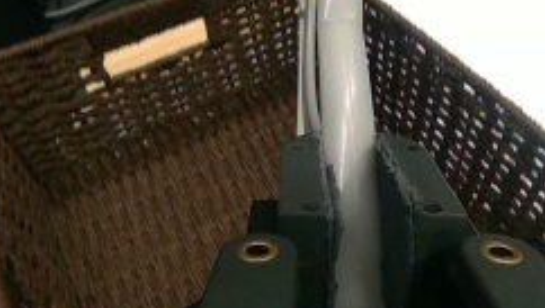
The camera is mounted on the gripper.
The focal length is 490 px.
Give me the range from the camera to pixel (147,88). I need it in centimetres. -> about 38.2 cm
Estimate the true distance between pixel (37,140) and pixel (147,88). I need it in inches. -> about 3.4 in
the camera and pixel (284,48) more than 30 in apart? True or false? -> false
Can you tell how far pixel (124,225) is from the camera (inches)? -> about 14.1 in
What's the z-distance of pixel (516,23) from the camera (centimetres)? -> about 47.8 cm
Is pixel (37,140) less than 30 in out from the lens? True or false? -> true
